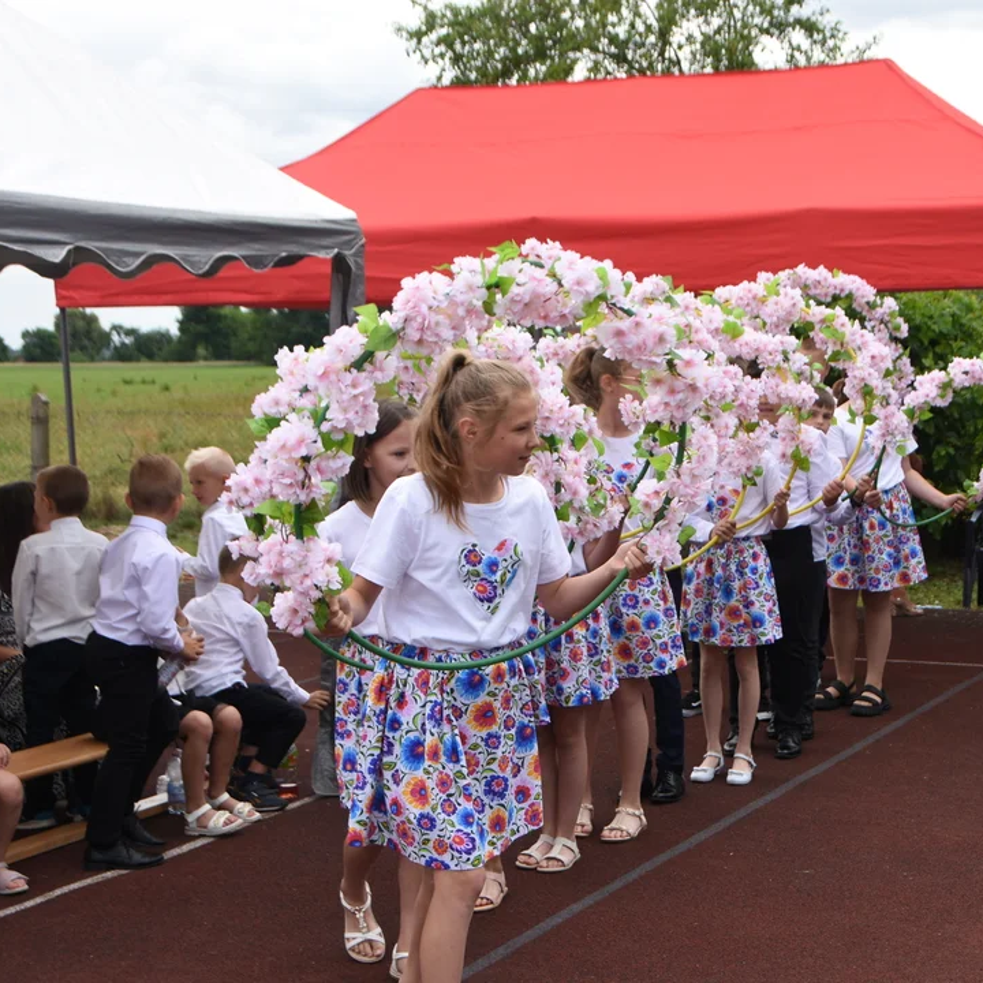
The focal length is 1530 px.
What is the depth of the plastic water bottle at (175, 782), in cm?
602.3
